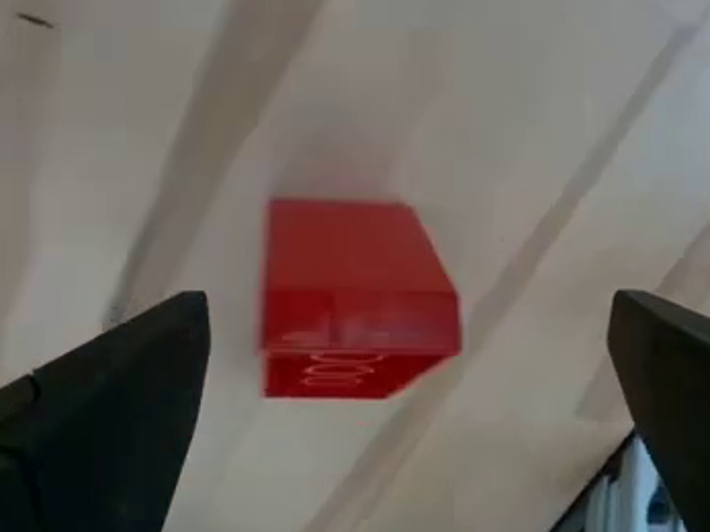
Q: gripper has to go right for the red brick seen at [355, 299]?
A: no
